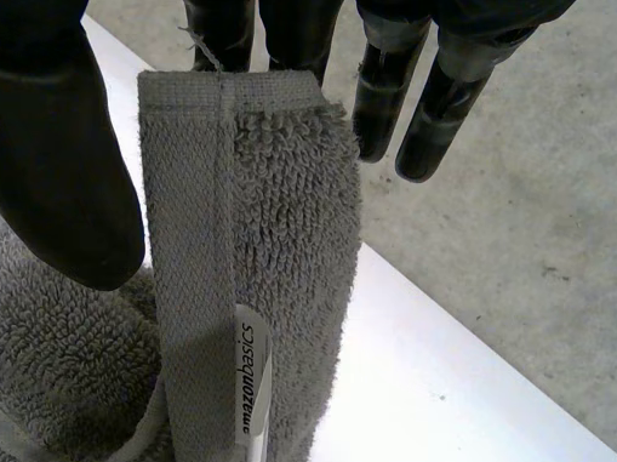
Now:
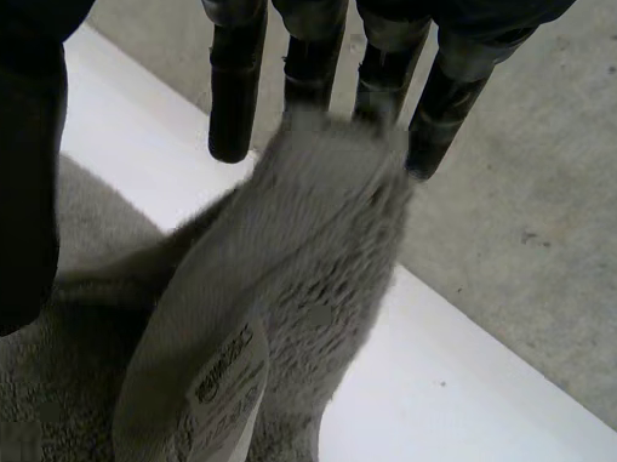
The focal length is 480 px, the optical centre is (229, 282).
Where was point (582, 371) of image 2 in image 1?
[600, 405]
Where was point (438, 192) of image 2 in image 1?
[458, 223]
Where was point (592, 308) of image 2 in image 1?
[610, 343]
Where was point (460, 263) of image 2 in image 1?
[480, 292]
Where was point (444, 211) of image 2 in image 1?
[465, 242]
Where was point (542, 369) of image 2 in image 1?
[560, 400]
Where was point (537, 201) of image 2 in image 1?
[556, 237]
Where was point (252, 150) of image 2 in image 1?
hidden
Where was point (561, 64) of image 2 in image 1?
[581, 109]
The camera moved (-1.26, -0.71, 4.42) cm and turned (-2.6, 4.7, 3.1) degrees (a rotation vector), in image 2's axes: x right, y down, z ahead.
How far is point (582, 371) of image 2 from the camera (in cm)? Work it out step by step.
In image 1: (600, 405)
Lens distortion: small
Without the rotation = (600, 405) rotated by (2.6, -4.7, -3.1) degrees = (543, 358)
Parallax in x = 543 - 582 = -39 px
Pixels from centre = 543 - 229 = 314 px
Depth = (focal length * move right - pixels from centre * move ahead) / parallax = (480 * (-1.26) - 314 * 4.42) / (-39) = (-604.8 - 1387.88) / (-39) = -1992.68 / (-39) = 51.1 cm
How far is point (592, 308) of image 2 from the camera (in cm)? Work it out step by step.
In image 1: (610, 343)
Lens distortion: small
Without the rotation = (610, 343) rotated by (2.6, -4.7, -3.1) degrees = (550, 300)
Parallax in x = 550 - 592 = -42 px
Pixels from centre = 550 - 229 = 321 px
Depth = (focal length * move right - pixels from centre * move ahead) / parallax = (480 * (-1.26) - 321 * 4.42) / (-42) = (-604.8 - 1418.82) / (-42) = -2023.62 / (-42) = 48.2 cm
